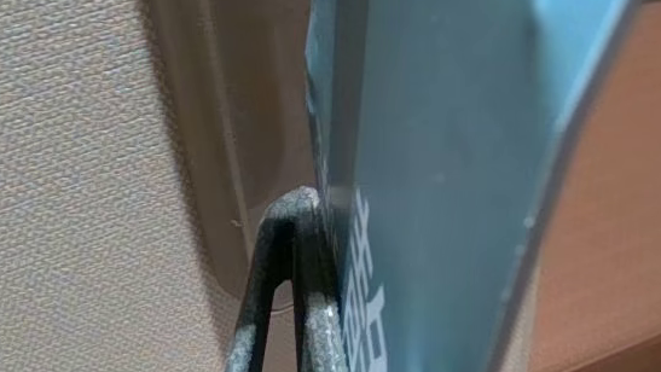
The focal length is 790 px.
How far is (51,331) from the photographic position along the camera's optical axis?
169mm

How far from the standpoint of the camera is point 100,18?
0.141m

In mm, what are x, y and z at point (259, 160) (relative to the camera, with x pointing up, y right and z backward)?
(5, -14, -152)

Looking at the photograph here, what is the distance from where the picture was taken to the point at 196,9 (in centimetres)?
13.2

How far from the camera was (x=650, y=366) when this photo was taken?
1.962 ft

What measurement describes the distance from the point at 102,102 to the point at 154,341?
0.064 m

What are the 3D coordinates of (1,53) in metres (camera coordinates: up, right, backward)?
(0.023, -0.058, -0.136)

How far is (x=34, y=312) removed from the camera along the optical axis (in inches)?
6.46

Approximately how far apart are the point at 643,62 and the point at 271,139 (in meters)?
0.805

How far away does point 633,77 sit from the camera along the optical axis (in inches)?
33.20

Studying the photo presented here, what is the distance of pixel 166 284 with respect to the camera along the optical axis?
17.8 centimetres

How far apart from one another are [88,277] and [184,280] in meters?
0.023

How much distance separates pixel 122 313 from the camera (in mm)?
176

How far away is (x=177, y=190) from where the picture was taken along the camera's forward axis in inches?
6.53

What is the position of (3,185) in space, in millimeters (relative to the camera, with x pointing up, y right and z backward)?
(0, -64, -147)
